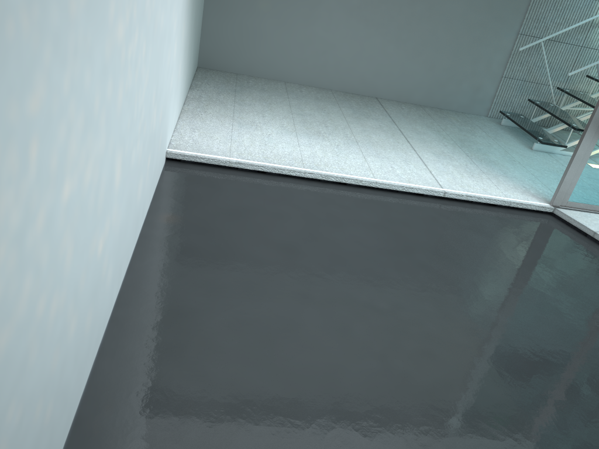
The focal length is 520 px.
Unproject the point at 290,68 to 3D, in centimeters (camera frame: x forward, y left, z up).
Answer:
(476, 8, 127)

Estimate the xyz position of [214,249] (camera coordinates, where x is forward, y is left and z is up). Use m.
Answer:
(2.27, 0.37, -0.19)

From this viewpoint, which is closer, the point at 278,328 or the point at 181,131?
the point at 278,328

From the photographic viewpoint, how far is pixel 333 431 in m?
1.55

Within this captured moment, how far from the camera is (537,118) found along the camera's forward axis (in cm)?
496

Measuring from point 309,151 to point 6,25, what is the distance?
2722 mm

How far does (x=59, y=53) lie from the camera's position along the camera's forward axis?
2.97 feet

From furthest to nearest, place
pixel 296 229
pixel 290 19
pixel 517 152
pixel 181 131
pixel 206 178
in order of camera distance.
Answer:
pixel 290 19, pixel 517 152, pixel 181 131, pixel 206 178, pixel 296 229

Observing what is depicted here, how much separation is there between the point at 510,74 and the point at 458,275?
320cm

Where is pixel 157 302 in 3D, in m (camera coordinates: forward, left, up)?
(1.89, 0.52, -0.35)

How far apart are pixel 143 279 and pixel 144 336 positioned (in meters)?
0.32

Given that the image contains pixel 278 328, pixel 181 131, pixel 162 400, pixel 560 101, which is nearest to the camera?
pixel 162 400

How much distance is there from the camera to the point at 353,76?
484 centimetres

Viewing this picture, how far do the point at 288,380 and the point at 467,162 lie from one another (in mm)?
2601

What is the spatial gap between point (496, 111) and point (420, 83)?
0.85 metres

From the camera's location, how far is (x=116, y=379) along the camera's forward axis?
1557 mm

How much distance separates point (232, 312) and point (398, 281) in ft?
2.63

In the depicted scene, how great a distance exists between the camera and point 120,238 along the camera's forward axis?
179 centimetres

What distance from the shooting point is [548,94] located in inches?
200

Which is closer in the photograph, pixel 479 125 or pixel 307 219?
pixel 307 219

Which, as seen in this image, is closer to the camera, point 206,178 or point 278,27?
point 206,178

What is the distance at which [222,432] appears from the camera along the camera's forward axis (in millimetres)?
1466

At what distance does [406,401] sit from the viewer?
1703 millimetres
